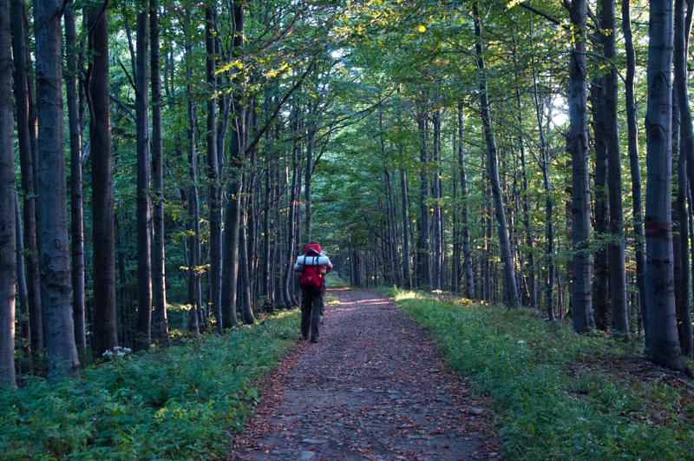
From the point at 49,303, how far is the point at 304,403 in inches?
130

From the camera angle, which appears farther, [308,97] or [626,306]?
[308,97]

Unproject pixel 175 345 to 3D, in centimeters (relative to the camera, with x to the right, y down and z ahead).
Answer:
(-378, 253, 966)

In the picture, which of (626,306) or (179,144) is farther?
(179,144)

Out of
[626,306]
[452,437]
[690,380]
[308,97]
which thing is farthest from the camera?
[308,97]

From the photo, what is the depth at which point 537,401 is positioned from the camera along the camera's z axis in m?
4.49

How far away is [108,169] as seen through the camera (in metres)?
8.57

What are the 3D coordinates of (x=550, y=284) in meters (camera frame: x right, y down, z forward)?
(5.74, 1.52, 12.34)

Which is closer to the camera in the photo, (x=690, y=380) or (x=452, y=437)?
(x=452, y=437)

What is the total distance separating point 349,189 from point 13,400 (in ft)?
89.7

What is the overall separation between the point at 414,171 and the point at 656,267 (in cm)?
1363

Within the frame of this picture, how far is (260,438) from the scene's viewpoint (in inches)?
178

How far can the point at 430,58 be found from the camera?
1347 cm

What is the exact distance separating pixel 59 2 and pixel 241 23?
6418 mm

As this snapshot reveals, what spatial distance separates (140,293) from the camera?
31.0 ft

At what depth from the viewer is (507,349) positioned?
667 centimetres

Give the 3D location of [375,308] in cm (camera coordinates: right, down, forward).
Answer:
(111, 306, 1716)

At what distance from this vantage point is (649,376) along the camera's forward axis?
550 centimetres

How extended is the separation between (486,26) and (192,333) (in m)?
11.5

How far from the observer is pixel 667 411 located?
4.33 m

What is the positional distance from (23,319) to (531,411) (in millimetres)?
13251

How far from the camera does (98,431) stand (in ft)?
12.5

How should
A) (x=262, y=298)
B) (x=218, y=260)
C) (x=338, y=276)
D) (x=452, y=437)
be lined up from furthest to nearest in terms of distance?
(x=338, y=276)
(x=262, y=298)
(x=218, y=260)
(x=452, y=437)
